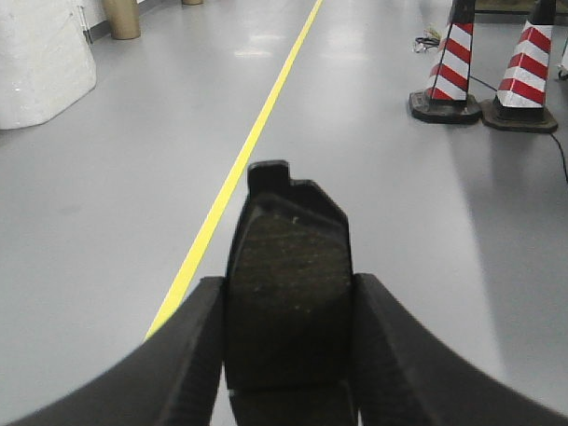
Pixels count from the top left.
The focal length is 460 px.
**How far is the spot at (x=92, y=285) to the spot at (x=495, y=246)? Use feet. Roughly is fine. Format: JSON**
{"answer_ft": 5}

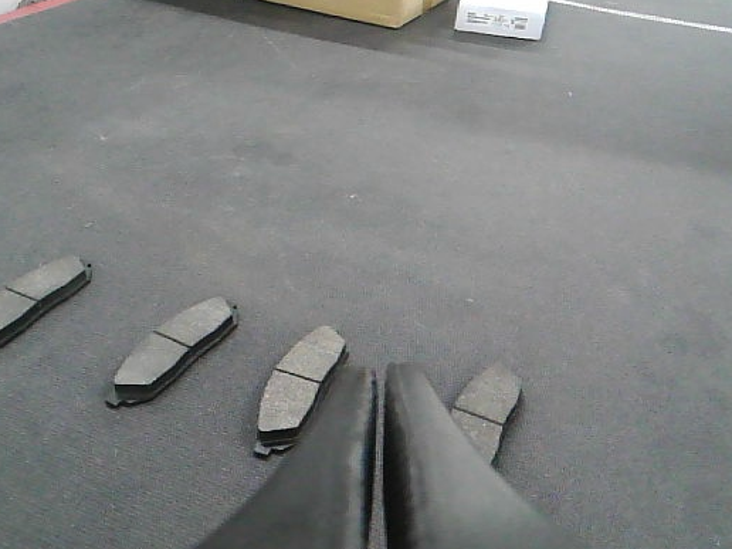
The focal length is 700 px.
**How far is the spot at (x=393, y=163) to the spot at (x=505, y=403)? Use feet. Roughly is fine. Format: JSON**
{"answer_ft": 1}

